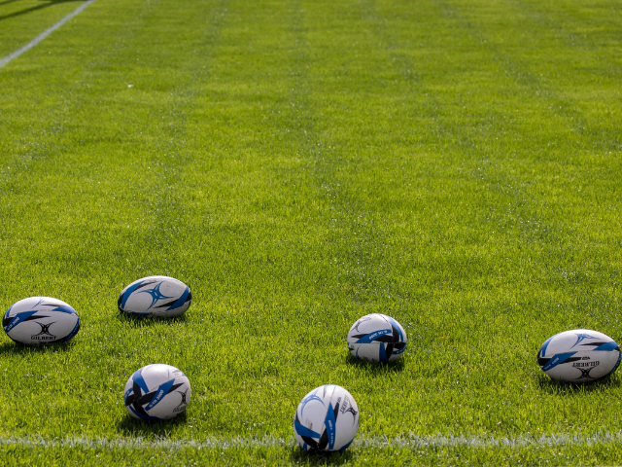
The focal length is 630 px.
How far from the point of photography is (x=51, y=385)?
538 cm

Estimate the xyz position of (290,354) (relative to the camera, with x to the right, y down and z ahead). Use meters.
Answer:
(-0.20, 1.13, 5.92)

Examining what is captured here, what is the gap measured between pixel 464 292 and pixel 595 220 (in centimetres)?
321

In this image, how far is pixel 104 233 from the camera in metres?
8.78

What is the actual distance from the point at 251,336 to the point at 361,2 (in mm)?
21520

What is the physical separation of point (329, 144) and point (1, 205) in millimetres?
6037

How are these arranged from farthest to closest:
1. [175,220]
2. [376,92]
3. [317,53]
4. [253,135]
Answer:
[317,53] → [376,92] → [253,135] → [175,220]

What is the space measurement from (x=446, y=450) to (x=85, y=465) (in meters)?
2.59

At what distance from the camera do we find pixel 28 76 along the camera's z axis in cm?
1695

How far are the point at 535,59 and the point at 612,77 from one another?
228cm

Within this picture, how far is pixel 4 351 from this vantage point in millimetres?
5855

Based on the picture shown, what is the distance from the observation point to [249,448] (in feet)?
15.3

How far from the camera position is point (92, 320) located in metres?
6.48

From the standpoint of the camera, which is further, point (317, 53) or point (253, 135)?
point (317, 53)

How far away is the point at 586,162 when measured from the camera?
11.6 metres

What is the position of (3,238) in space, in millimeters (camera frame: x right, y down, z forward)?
(-4188, 73, 8602)

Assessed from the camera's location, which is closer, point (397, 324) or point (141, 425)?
point (141, 425)

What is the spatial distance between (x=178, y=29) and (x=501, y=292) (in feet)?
58.1

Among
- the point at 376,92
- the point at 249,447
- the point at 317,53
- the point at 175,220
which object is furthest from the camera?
the point at 317,53

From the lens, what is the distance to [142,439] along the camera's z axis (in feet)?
15.4

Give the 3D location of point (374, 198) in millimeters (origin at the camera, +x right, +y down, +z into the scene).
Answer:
(1012, -549, 10047)

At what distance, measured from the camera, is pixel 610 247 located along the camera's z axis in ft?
27.4

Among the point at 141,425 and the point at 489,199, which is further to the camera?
the point at 489,199
